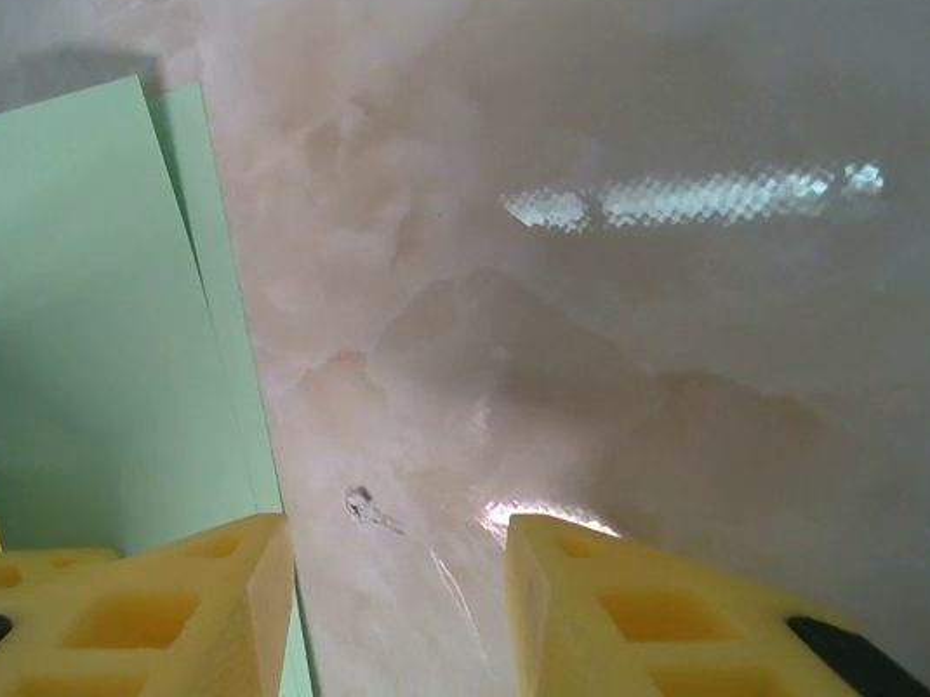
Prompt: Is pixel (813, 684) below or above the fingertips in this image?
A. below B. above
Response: A

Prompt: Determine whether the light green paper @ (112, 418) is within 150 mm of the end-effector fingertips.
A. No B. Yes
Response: B

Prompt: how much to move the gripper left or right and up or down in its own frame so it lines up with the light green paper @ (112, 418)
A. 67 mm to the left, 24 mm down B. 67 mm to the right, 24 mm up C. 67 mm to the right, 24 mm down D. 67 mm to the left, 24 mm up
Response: A

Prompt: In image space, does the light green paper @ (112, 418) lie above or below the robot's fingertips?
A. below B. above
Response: B

